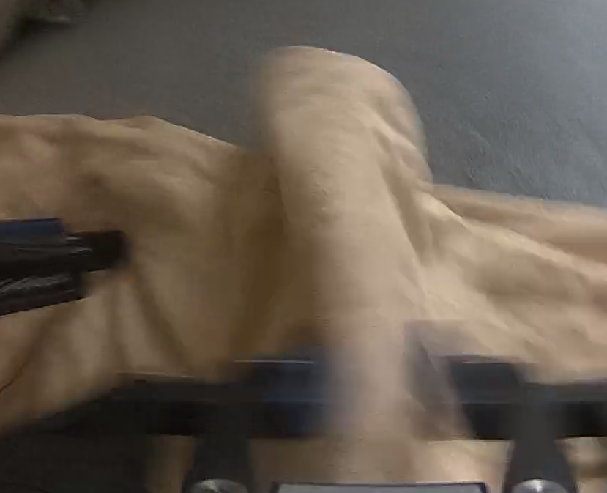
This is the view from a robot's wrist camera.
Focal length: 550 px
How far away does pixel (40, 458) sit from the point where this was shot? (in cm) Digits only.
7
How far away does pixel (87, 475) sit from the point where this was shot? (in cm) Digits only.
6
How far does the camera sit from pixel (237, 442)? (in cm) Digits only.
7
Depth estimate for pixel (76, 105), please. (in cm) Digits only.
38
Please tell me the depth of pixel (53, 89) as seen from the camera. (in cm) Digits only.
40
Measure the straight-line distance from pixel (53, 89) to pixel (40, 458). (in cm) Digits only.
40
